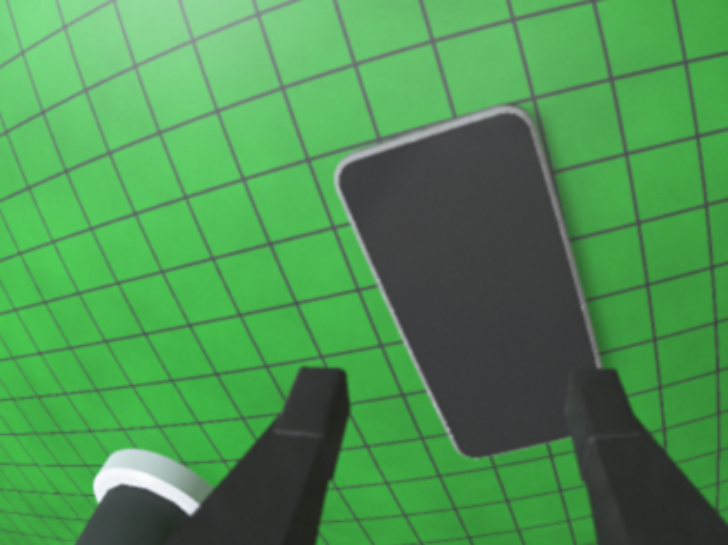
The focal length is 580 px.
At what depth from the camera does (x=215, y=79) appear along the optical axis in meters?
0.208

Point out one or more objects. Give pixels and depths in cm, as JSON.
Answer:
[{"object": "phone", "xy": [476, 274], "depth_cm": 21.8}]

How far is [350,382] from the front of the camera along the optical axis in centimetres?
26.5

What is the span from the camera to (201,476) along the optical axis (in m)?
0.323

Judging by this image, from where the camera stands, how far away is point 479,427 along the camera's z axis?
25.5cm

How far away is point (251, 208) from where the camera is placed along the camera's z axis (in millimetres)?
231

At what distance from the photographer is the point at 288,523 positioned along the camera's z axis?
74 millimetres

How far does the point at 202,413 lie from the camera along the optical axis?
11.62 inches

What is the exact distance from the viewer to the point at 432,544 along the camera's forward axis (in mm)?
318
